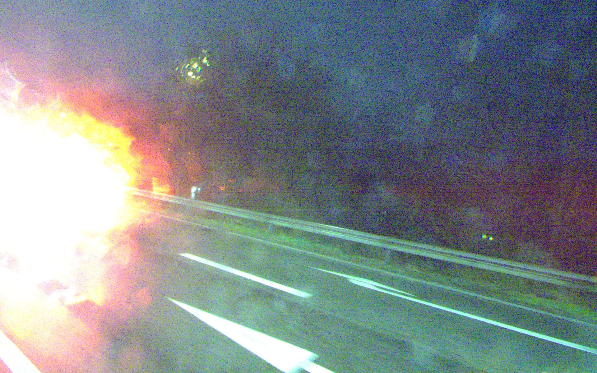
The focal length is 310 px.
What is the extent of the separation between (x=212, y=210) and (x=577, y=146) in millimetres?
13926

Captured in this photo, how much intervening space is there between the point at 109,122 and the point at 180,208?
3076 centimetres

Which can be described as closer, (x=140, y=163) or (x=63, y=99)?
(x=140, y=163)

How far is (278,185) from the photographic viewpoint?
677 inches

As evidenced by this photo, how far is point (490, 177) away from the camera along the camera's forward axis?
13.4 metres

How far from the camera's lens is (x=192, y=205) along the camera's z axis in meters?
12.2

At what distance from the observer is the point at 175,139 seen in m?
18.2

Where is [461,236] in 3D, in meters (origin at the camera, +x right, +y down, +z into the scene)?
(6.69, 1.65, 12.67)

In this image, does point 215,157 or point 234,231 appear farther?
point 215,157

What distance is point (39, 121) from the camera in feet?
113

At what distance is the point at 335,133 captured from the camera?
15.6m

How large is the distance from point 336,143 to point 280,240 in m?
9.54

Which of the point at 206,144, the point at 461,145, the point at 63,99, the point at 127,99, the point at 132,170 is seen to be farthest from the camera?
the point at 127,99

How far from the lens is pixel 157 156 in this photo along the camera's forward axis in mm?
19586

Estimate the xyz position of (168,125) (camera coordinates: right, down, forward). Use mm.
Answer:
(-7824, -3967, 18210)

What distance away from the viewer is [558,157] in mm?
16694

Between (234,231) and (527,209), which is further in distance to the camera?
(527,209)

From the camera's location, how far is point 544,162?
15.6 meters

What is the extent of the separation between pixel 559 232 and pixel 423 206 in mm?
5255

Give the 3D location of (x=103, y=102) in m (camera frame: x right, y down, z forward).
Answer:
(-23.41, -10.60, 36.59)

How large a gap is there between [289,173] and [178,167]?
22.5ft

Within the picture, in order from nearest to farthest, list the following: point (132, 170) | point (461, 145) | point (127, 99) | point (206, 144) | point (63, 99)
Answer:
point (461, 145)
point (206, 144)
point (132, 170)
point (63, 99)
point (127, 99)

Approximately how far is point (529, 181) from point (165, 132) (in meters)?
20.4
